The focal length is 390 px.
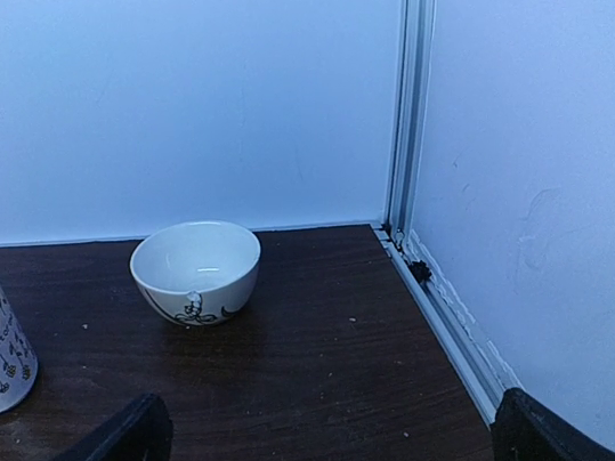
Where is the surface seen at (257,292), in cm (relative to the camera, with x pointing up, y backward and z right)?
(-6.3, -38.5, -5.1)

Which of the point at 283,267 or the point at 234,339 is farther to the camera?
the point at 283,267

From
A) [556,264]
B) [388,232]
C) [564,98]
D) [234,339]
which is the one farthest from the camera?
[388,232]

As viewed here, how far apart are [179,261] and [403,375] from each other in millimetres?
232

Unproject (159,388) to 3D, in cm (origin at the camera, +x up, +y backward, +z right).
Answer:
(-12.6, -27.5, -11.8)

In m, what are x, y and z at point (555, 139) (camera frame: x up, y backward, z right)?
(0.067, -0.247, 0.188)

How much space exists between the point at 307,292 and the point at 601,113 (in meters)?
0.306

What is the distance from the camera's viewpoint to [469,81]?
0.356 meters

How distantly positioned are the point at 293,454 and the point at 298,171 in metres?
0.350

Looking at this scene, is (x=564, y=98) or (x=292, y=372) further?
(x=292, y=372)

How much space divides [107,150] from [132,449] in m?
0.447

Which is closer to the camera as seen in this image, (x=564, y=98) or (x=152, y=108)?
(x=564, y=98)

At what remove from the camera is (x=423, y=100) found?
0.454 meters

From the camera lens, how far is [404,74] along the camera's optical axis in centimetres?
44.7

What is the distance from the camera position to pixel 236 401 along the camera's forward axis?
10.65 inches

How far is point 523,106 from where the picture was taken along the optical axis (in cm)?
27.9

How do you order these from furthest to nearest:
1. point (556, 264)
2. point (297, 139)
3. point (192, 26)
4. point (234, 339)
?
point (297, 139) > point (192, 26) > point (234, 339) > point (556, 264)

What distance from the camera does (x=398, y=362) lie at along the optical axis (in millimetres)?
305

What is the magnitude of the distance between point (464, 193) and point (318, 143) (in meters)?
0.195

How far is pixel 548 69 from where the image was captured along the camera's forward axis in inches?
9.44

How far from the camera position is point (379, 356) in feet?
1.023

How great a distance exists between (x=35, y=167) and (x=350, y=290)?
0.438 m

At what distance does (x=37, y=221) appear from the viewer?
0.464 metres
